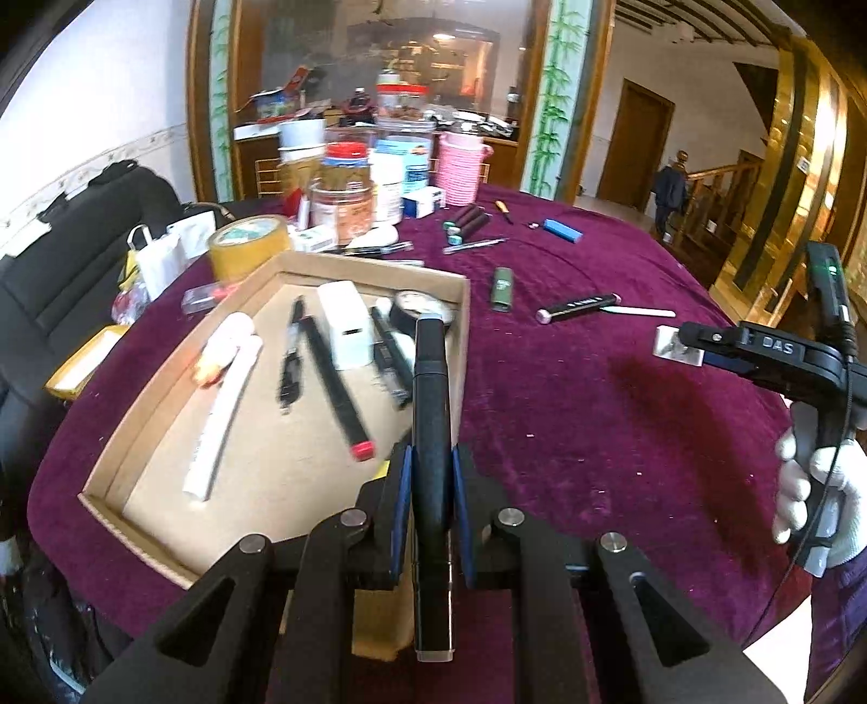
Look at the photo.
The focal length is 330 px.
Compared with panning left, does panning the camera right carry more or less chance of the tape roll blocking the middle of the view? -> less
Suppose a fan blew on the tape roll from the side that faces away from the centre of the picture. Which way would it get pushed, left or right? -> right
